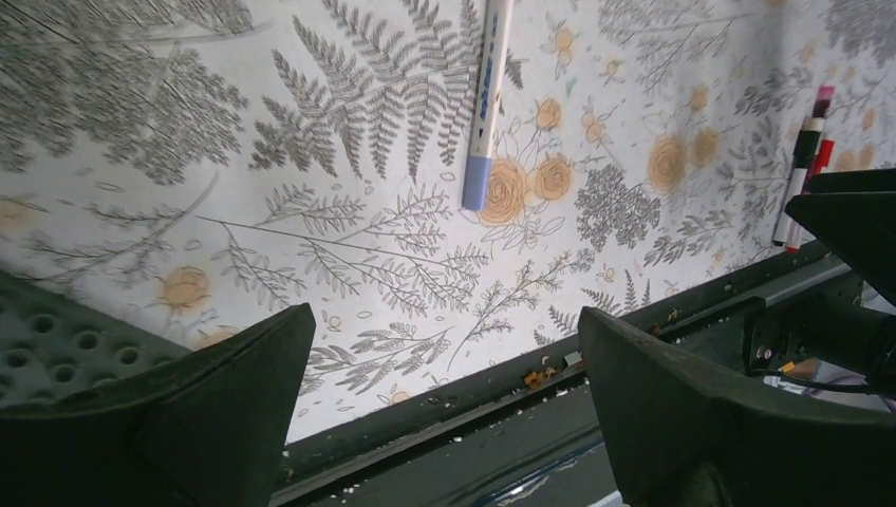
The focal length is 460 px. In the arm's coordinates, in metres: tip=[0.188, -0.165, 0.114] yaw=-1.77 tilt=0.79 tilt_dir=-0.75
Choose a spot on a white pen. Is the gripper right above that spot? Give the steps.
White pen: at (499, 62)
Going straight down, the gripper lands at: (353, 253)
Error right in the picture ≈ 0.081 m
Error up in the picture ≈ 0.100 m
Picture right, in the arm's axes = (cos(yaw), sin(yaw)) = (cos(-1.77), sin(-1.77)) = (-0.198, -0.980)
Picture up, in the arm's axes = (-sin(yaw), cos(yaw)) = (0.980, -0.198)
Move = error right × picture right + error up × picture up = 0.081 × (-0.198, -0.980) + 0.100 × (0.980, -0.198) = (0.082, -0.099) m
Target = tip + move = (0.188, -0.165) + (0.082, -0.099) = (0.270, -0.264) m
Distance to move = √(0.082² + (-0.099)²) = 0.129 m
Lined up (within 0.02 m)? 0.129 ≥ 0.02, so no
